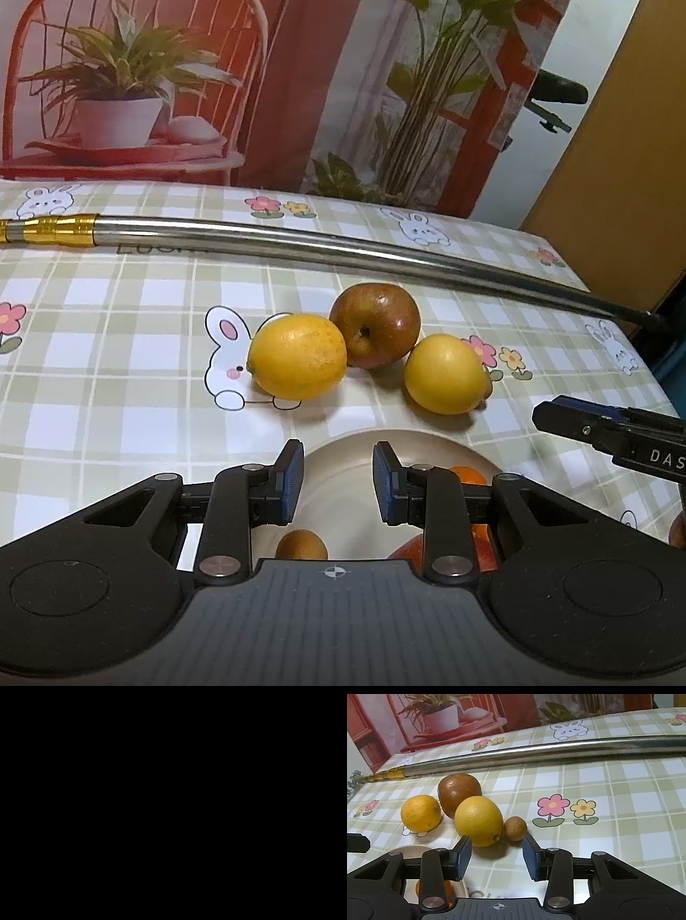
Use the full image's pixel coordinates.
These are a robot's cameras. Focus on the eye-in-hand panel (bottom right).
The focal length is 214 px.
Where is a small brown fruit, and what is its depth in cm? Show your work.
Pixel: (515, 824)
Endpoints: (507, 836), (523, 820)
Span in the image = sqrt((523 - 507)**2 + (836 - 820)**2) = 23 px
Real span ~ 2.6 cm
Distance from the camera = focal length * real span / span in the image = 214 * 2.6 / 23 = 24.2 cm
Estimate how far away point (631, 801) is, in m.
0.221
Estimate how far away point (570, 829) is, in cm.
22.8
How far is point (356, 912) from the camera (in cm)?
4.3
